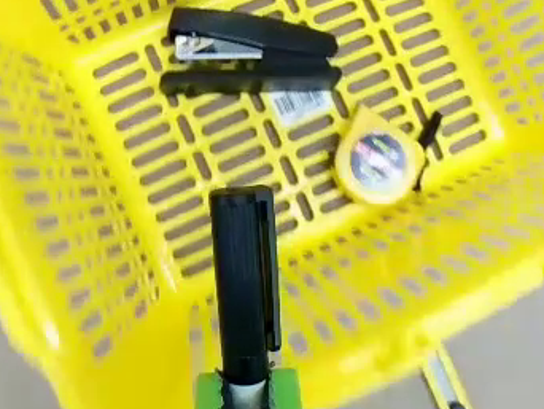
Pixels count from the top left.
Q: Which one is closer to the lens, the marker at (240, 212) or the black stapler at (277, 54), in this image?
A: the marker
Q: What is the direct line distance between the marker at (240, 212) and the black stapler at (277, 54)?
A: 26.4 cm
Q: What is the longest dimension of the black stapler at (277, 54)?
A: 10.6 cm
